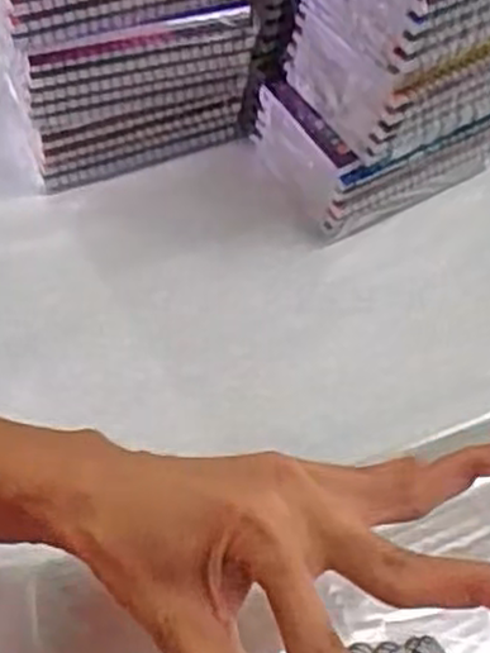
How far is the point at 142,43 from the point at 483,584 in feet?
1.128

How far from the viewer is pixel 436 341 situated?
52.3 cm

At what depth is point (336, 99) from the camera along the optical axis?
52.0 centimetres

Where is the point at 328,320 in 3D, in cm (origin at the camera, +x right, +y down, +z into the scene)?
(4.9, -0.3, 53.0)

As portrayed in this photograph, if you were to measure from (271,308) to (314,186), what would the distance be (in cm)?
7.8

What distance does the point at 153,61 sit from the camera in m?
0.504

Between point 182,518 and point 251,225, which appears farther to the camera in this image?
point 251,225

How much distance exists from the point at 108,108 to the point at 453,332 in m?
0.241

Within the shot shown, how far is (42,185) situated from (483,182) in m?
0.288

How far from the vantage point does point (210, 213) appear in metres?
0.565

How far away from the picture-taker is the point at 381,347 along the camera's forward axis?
0.519m

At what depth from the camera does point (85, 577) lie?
0.421 metres

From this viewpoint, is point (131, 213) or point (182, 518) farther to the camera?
point (131, 213)

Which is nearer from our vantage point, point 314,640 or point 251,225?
point 314,640

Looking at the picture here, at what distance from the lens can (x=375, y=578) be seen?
28.9cm

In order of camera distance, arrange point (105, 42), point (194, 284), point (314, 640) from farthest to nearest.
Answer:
point (194, 284), point (105, 42), point (314, 640)

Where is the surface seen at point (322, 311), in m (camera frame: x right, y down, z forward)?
(0.045, -0.009, 0.533)

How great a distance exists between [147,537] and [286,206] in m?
0.313

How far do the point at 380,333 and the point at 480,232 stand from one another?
10.7 centimetres

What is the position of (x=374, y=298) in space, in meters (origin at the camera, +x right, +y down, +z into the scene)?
(0.077, -0.017, 0.540)

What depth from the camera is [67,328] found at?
51.3cm

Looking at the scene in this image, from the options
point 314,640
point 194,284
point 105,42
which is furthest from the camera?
point 194,284

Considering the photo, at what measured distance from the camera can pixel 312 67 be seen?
1.720ft
